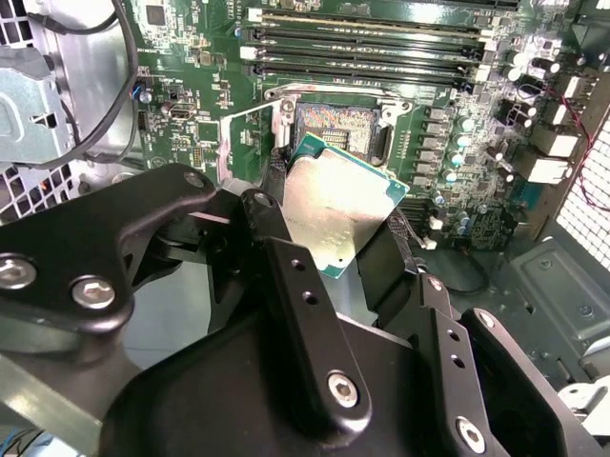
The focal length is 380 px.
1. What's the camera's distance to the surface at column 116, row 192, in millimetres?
About 89 millimetres.
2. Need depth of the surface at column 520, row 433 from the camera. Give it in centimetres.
About 8.6 centimetres.
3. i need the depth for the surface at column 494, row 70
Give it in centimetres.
About 25.1 centimetres.
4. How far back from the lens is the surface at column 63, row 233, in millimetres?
About 72 millimetres.
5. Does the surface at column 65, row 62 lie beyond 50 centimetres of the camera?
No.
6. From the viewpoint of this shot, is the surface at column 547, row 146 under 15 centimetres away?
No.
